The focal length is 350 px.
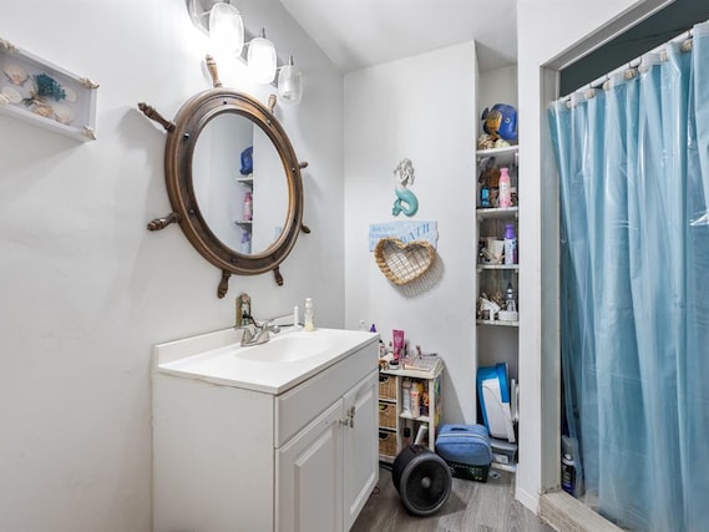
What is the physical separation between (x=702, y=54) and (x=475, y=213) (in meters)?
1.13

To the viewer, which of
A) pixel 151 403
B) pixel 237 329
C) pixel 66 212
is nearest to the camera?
pixel 66 212

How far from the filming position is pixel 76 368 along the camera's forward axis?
990mm

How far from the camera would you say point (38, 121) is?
89 cm

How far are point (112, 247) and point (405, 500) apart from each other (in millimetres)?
1541

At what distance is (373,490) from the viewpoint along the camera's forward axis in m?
1.68

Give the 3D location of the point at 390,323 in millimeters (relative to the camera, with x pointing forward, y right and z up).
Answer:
(2296, 243, -377)

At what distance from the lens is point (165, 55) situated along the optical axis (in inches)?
48.4

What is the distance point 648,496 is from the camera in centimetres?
124

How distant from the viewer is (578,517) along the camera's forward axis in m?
1.39

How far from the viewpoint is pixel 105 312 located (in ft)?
3.46

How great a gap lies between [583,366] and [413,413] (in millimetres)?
928

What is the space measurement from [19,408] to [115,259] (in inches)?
16.7

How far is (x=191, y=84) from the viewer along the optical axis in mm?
1324

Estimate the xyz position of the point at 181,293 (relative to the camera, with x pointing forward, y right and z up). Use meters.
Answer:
(1.27, -0.61, -0.10)

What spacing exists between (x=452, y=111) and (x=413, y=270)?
1017 mm

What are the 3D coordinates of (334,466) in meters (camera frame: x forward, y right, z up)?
(1.24, -0.07, -0.71)

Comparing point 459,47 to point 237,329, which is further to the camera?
point 459,47

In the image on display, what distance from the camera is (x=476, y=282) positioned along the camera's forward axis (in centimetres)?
210

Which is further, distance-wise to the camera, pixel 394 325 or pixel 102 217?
pixel 394 325

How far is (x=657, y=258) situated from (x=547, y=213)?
0.48 metres

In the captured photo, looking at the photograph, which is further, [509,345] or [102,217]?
[509,345]

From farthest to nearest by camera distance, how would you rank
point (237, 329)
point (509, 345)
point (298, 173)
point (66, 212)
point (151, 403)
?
point (509, 345) → point (298, 173) → point (237, 329) → point (151, 403) → point (66, 212)
